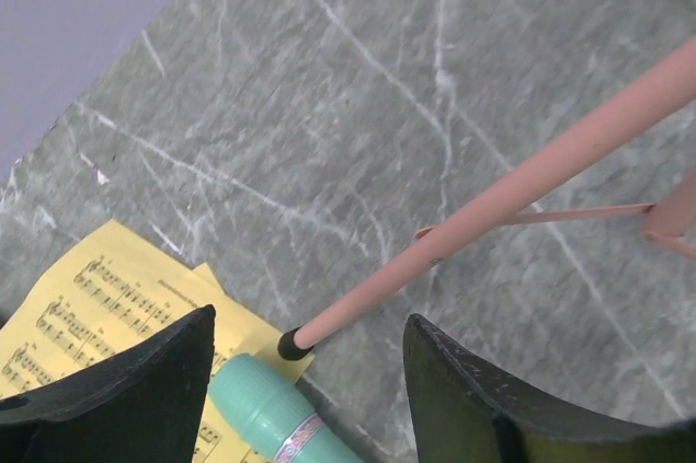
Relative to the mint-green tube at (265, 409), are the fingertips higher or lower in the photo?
higher
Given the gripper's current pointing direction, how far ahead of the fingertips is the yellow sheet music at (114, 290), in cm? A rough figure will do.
13 cm
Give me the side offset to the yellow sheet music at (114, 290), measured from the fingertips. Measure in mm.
left by 156 mm
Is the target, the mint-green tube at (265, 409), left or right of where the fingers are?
left
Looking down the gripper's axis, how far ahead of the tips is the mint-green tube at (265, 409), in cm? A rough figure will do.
3 cm
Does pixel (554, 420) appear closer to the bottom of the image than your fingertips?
yes
